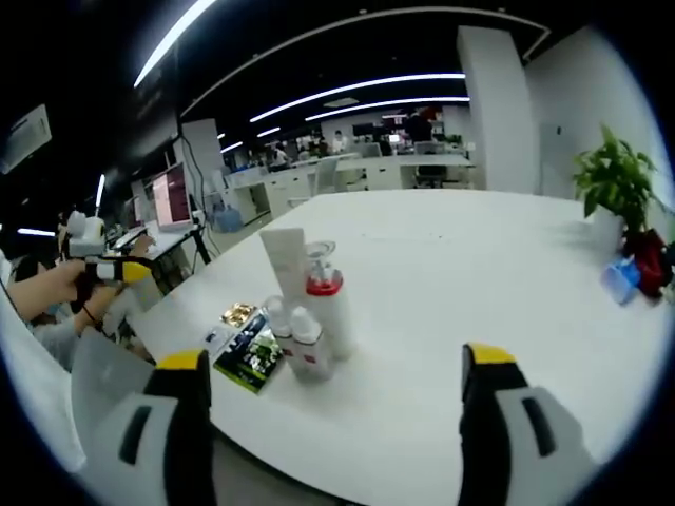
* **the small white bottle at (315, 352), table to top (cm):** 12
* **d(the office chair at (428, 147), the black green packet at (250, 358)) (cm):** 369
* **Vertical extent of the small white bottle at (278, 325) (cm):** 12
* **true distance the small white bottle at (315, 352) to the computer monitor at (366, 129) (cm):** 542
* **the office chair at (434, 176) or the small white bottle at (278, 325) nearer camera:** small white bottle
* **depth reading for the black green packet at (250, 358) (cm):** 30
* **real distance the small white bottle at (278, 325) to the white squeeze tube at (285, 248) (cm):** 9
